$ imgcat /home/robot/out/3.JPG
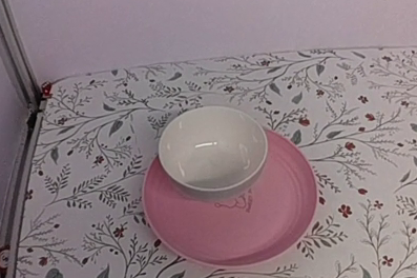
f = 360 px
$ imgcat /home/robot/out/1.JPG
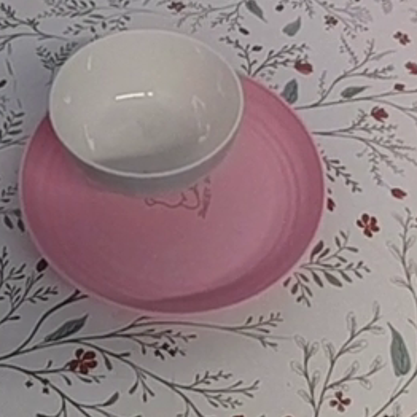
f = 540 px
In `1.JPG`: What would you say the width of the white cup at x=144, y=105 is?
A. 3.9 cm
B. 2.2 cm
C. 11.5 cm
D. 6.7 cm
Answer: C
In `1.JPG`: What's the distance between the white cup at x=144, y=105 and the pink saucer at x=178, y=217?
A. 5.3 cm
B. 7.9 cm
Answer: B
